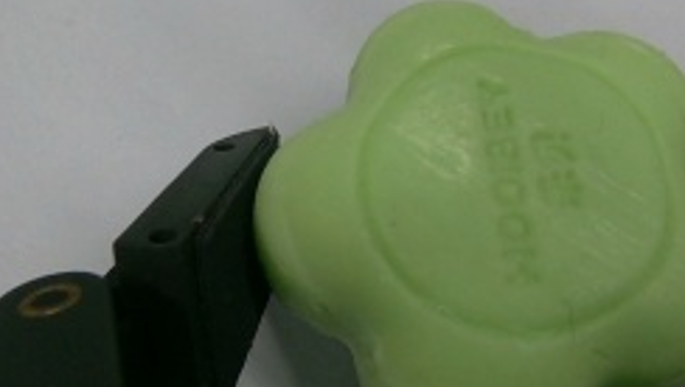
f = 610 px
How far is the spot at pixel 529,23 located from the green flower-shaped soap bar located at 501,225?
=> 6.5 centimetres
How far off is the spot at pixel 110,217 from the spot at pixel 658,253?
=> 9.0 centimetres
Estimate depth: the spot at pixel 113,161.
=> 11.7 centimetres
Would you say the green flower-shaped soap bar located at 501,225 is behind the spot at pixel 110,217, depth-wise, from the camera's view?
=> no
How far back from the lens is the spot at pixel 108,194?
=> 11.5 centimetres
